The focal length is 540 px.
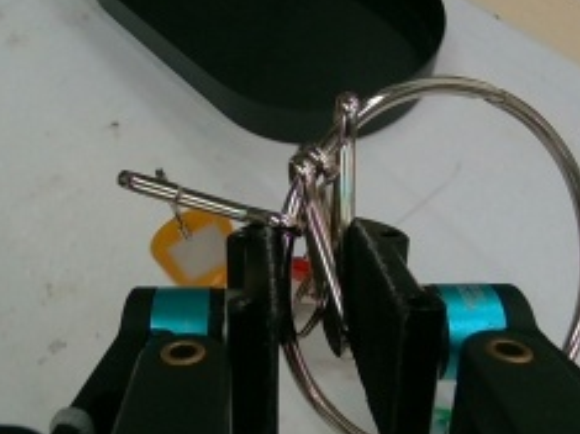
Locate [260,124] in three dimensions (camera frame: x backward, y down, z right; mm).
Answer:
(-318, -54, -18)

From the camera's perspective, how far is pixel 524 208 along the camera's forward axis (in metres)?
0.293

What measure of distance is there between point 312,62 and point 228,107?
2.69 inches

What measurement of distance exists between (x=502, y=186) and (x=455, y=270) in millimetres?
60

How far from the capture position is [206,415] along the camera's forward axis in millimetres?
56

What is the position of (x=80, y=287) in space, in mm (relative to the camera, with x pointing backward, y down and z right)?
(-277, 37, -112)

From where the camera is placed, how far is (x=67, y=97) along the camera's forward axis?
35.5 centimetres

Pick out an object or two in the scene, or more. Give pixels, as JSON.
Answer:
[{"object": "large metal key ring", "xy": [475, 272]}, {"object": "thin metal pin", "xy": [193, 198]}]

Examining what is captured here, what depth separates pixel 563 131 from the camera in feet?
1.048

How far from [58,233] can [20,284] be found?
3.5 centimetres

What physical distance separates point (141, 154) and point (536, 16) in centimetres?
29.7

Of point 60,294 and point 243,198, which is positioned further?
point 243,198

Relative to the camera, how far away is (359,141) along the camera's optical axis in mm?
322

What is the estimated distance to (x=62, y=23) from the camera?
0.397m

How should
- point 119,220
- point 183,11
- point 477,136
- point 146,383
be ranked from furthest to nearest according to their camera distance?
point 183,11
point 477,136
point 119,220
point 146,383

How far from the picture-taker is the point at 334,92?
339 mm

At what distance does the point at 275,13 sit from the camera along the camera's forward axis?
0.384 m

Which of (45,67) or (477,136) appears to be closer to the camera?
(477,136)
